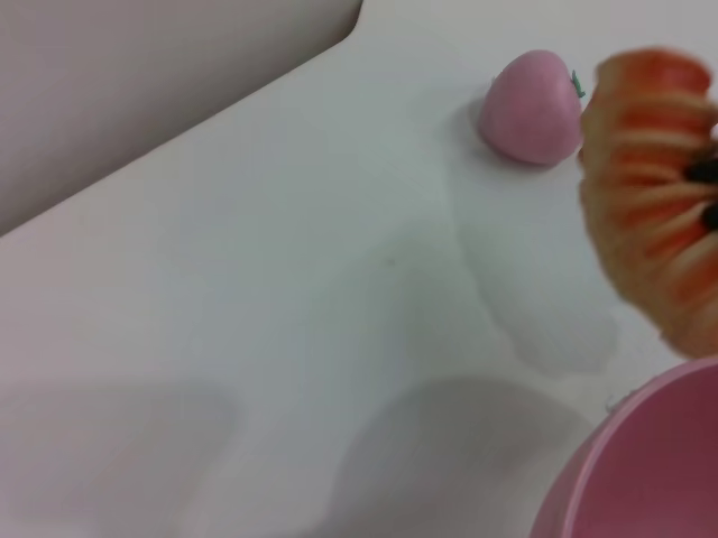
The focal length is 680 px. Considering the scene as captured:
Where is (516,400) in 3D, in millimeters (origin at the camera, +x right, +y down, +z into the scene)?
(80, 62, 331)

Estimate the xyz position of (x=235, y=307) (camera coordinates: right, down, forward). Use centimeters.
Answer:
(-5.7, 1.8, 33.3)

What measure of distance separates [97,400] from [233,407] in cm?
5.8

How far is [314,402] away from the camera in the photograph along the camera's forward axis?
1.028 ft

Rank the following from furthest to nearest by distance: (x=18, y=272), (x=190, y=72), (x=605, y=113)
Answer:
(x=190, y=72) → (x=18, y=272) → (x=605, y=113)

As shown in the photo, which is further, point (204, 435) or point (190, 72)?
point (190, 72)

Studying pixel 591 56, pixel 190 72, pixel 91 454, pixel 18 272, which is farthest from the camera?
pixel 591 56

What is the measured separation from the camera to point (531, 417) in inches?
12.88

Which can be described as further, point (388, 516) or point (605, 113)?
point (388, 516)

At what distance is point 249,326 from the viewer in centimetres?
32.9

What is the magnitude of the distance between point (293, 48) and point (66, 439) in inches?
11.25

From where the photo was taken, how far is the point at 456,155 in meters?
0.41

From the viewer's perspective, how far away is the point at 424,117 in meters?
0.42

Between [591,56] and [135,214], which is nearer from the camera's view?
[135,214]

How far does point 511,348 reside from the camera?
34.6cm

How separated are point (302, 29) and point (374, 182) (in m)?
0.13

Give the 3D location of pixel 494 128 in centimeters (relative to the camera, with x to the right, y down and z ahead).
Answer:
(8.5, -8.6, 40.9)

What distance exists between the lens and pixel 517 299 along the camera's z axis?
363 millimetres

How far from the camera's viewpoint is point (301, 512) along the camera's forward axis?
28.7 cm

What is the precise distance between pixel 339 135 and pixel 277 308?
4.92 inches

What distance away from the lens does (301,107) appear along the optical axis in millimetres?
413

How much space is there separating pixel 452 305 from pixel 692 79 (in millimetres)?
160

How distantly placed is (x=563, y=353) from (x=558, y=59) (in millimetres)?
173
